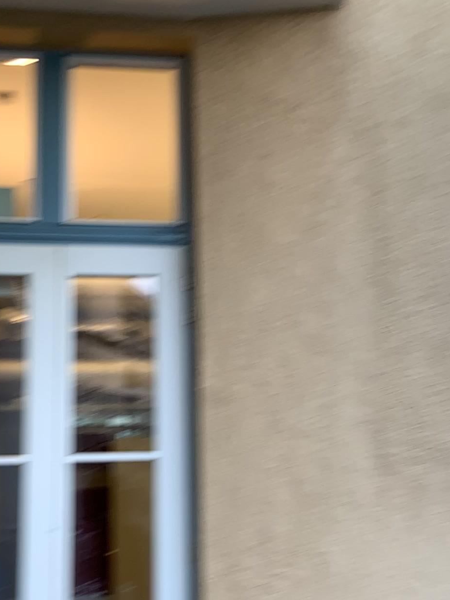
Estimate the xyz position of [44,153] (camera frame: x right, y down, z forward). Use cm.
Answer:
(-80, -65, 348)

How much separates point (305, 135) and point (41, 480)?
5.92 ft

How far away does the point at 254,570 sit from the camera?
9.67 feet

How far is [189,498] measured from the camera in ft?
10.3

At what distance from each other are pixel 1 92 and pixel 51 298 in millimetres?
1310

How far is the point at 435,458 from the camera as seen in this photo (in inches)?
122

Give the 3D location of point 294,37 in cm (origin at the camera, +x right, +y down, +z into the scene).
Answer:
(30, -112, 340)

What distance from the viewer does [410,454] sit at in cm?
310

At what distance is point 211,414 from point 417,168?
137cm

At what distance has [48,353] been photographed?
10.4 ft

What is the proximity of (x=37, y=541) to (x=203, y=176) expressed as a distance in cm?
165

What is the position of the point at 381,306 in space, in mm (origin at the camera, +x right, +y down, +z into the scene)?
(649, 27, 3205)

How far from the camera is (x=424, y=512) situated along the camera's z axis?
3053 millimetres

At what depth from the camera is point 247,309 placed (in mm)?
3149

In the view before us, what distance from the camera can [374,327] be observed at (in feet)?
10.4

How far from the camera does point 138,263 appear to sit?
10.8 feet

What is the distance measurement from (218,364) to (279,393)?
0.28 meters

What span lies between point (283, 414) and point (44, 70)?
5.97 ft
